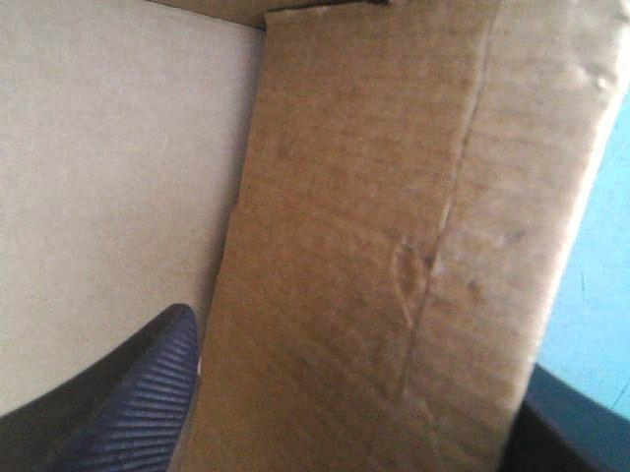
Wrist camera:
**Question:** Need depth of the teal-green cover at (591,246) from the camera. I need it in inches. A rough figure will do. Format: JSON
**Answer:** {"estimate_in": 8}

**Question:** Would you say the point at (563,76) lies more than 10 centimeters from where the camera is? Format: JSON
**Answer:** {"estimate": false}

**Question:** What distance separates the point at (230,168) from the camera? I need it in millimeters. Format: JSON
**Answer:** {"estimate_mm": 170}

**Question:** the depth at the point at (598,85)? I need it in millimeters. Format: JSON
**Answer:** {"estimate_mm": 73}

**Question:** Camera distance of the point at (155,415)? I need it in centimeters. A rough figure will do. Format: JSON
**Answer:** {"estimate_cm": 9}

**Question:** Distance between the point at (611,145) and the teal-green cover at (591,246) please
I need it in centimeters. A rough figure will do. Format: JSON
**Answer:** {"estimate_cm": 4}

